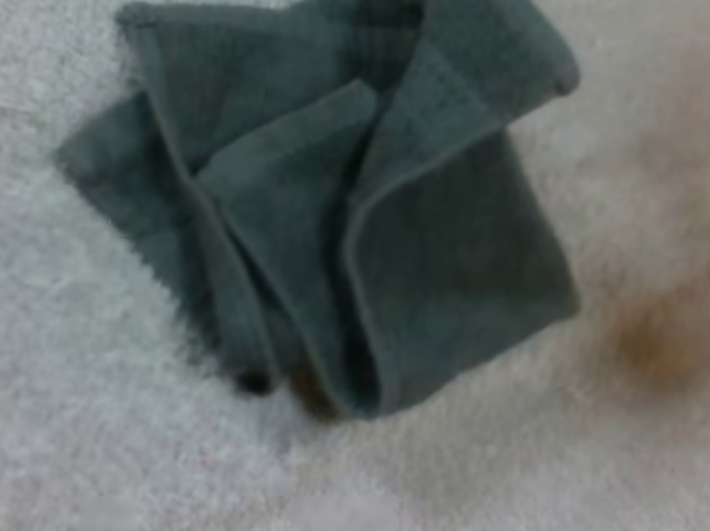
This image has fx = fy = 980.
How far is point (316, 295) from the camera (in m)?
0.288
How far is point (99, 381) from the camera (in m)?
0.248
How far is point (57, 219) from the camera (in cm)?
25.4
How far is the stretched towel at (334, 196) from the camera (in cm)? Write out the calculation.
Real size: about 13.3 cm
Edge pixels: (295, 5), (380, 414)
Apparent size = sqrt((380 - 295)^2 + (414 - 5)^2) = 418 px
Depth = focal length * real size / apparent size = 980 * 13.3 / 418 = 31.2 cm
